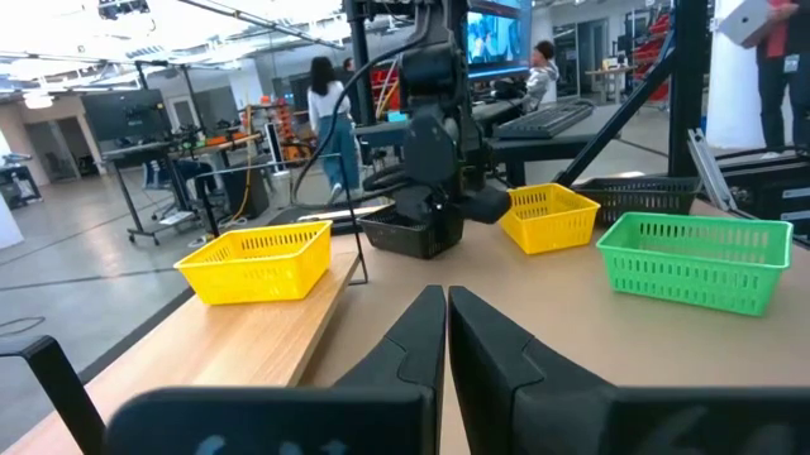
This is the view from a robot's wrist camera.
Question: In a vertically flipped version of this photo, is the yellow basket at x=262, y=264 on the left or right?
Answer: Left.

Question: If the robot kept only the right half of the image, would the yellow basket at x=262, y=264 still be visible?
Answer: No.

